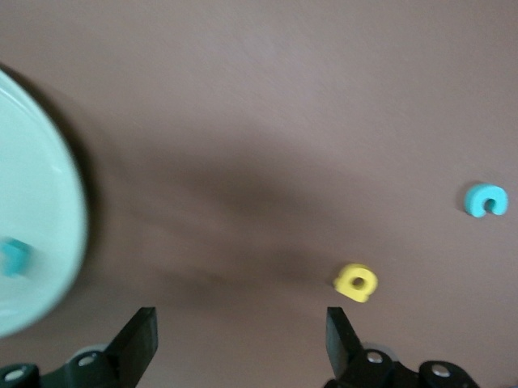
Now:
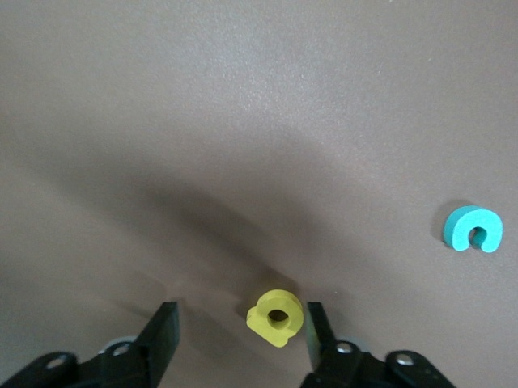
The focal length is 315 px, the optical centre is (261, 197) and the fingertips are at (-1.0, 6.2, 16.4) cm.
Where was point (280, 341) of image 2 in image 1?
[361, 297]
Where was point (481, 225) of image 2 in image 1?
[491, 197]
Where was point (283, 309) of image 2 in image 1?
[361, 276]
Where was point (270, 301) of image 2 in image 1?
[350, 271]
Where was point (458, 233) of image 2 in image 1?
[475, 204]
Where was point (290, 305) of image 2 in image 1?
[366, 273]
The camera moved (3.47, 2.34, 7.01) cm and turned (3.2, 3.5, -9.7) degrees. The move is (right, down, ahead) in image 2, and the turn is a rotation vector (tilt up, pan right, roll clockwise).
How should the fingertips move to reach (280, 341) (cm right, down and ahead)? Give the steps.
In image 1: (361, 297)
Lens distortion: small
Without the rotation = (361, 297) rotated by (-3.2, -3.5, 9.7) degrees = (322, 329)
Shift in x = 322 - 280 = 42 px
Pixels from centre = 322 - 261 = 61 px
Depth = (focal length * move right - pixels from centre * move ahead) / shift = (315 * 3.47 - 61 * 7.01) / 42 = (1093.05 - 427.61) / 42 = 665.44 / 42 = 15.8 cm
Right of the camera = (x - centre x) * depth / focal length = (280 - 261) * 15.8 / 315 = 1.0 cm
Down from the camera = (y - centre y) * depth / focal length = (341 - 197) * 15.8 / 315 = 7.2 cm
From the fingertips = (right, down, depth) - fingertips = (1.0, 7.2, 15.8) - (-1.0, 6.2, 16.4) = (2.0, 1.0, -0.6) cm
Between the fingers? maybe
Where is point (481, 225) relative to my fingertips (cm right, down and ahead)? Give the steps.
In image 1: (491, 197)
Lens distortion: small
Without the rotation = (491, 197) rotated by (-3.2, -3.5, 9.7) degrees = (459, 250)
Shift in y = 250 - 225 = 25 px
Pixels from centre = 250 - 197 = 53 px
Depth = (focal length * move down - pixels from centre * move ahead) / shift = (315 * 2.34 - 53 * 7.01) / 25 = (737.1 - 371.53) / 25 = 365.57 / 25 = 14.6 cm
Right of the camera = (x - centre x) * depth / focal length = (481 - 261) * 14.6 / 315 = 10.2 cm
Down from the camera = (y - centre y) * depth / focal length = (225 - 197) * 14.6 / 315 = 1.3 cm
From the fingertips = (right, down, depth) - fingertips = (10.2, 1.3, 14.6) - (-1.0, 6.2, 16.4) = (11.2, -4.9, -1.8) cm
Between the fingers? no
